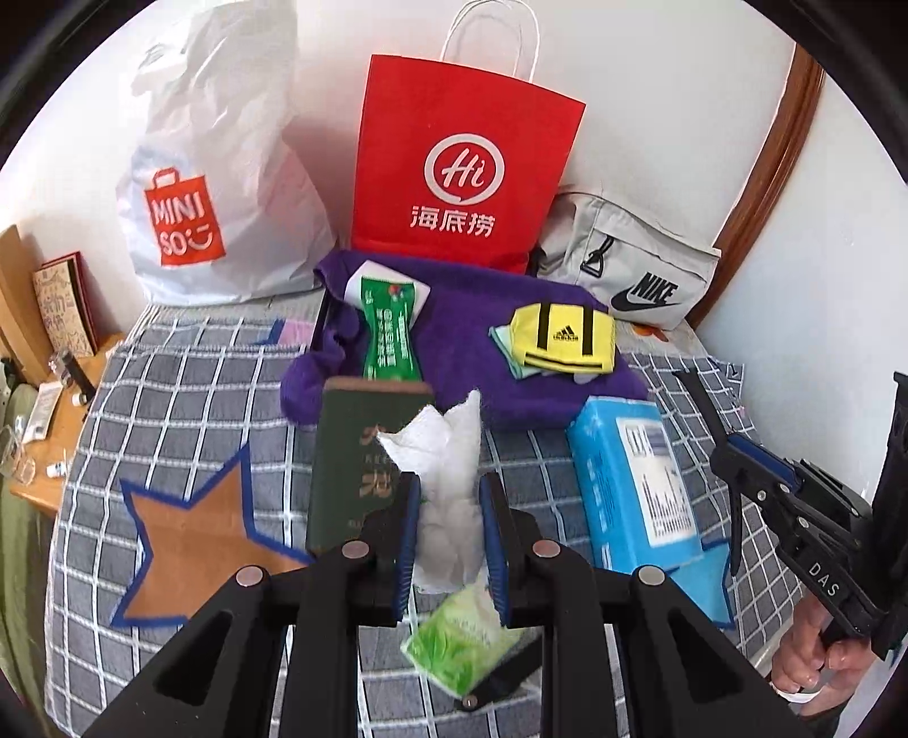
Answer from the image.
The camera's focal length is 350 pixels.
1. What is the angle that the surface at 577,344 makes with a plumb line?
46°
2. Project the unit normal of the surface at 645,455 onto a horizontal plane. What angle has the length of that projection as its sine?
1°
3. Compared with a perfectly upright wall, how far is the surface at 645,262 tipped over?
25°
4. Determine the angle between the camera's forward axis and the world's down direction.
44°
